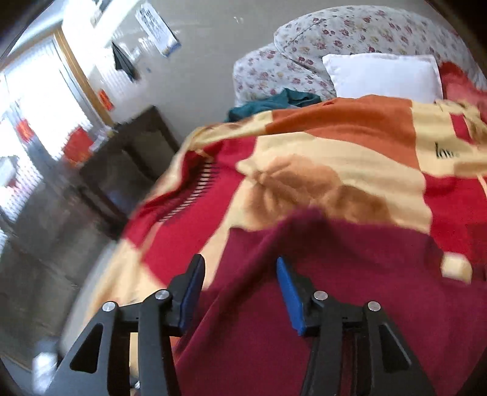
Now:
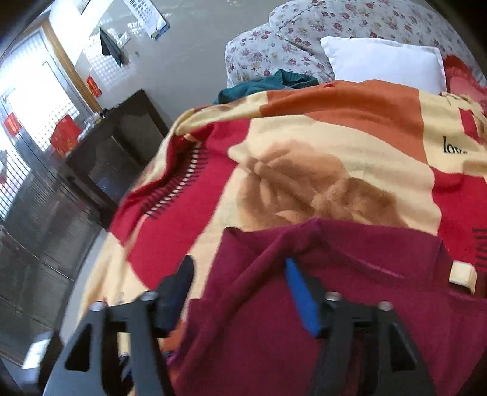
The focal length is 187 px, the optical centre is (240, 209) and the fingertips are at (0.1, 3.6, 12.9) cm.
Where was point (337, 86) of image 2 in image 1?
[336, 104]
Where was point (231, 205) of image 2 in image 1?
[238, 211]
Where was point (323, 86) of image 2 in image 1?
[322, 104]
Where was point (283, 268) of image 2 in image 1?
[275, 266]
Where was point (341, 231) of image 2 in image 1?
[331, 229]
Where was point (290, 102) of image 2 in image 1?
[292, 120]
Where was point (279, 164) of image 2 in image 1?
[281, 176]
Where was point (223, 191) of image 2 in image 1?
[232, 200]
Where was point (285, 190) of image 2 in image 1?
[286, 198]
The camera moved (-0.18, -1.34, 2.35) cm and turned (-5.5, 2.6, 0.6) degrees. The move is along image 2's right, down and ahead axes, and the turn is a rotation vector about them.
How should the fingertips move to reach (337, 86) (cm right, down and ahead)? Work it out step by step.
In image 1: (336, 104)
Lens distortion: too large to triangulate
Depth ≈ 19.6 cm
Right of the camera ≈ 13.9 cm
Down from the camera ≈ -17.4 cm
From the fingertips = (right, down, depth) - fingertips = (13.9, -17.4, 19.6) - (0.1, 3.6, 12.9) = (13.8, -21.0, 6.7) cm
Between the fingers? no
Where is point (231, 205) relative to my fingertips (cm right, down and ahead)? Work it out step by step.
In image 1: (238, 211)
Lens distortion: small
Corrected for the turn = (238, 211) rotated by (5.5, -2.6, -0.6) degrees = (229, 193)
Disparity in y = 193 - 205 = -12 px
Pixels from centre = 193 - 209 = -16 px
Depth = (focal length · move down - pixels from centre · move ahead) / disparity = (187 · (-1.34) - (-16) · 2.35) / (-12) = (-250.58 - (-37.6)) / (-12) = -212.98 / (-12) = 17.7 cm
Right of the camera = (x - centre x) · depth / focal length = (231 - 240) · 17.7 / 187 = -0.9 cm
Down from the camera = (y - centre y) · depth / focal length = (205 - 209) · 17.7 / 187 = -0.4 cm
From the fingertips = (right, down, depth) - fingertips = (-0.9, -0.4, 17.7) - (0.1, 3.6, 12.9) = (-1.0, -4.0, 4.8) cm
Between the fingers? no
